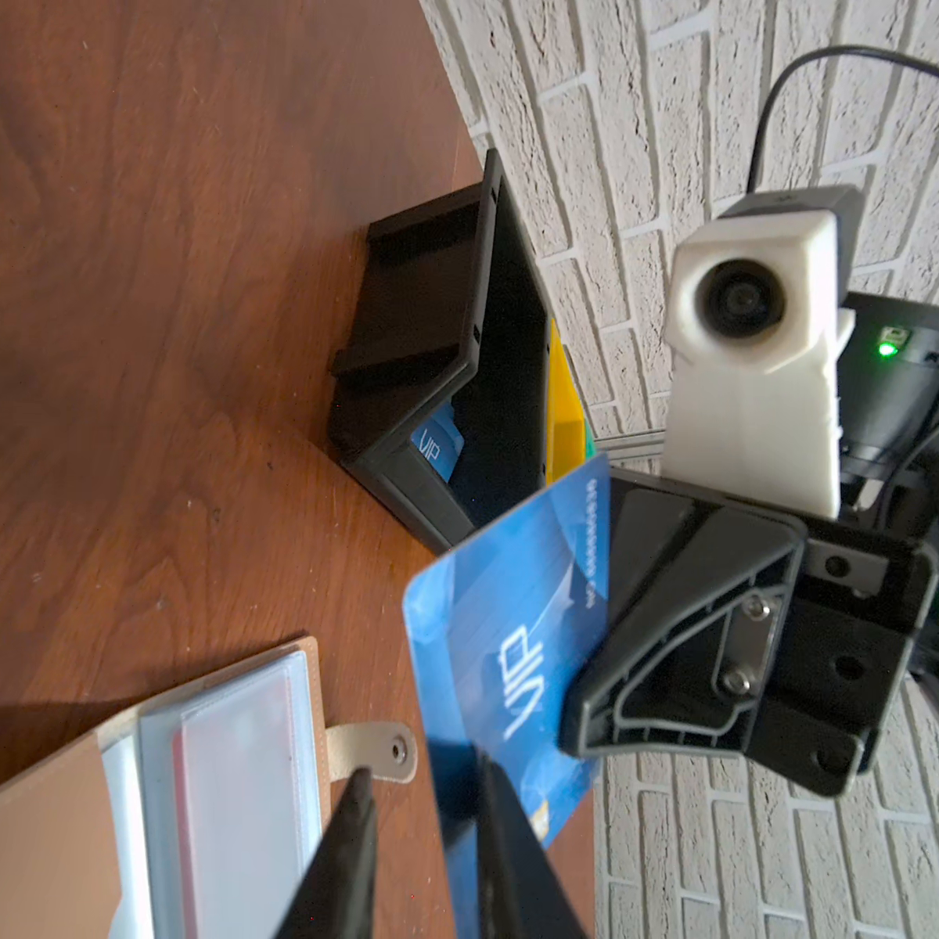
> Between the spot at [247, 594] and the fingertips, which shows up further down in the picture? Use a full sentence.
In the picture, the fingertips appear further down.
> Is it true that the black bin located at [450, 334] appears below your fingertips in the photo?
No.
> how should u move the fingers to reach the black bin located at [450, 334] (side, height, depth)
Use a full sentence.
Expressed in the hand's own frame, the displacement to the black bin is 0.9 cm to the right, 3.6 cm up and 17.5 cm forward.
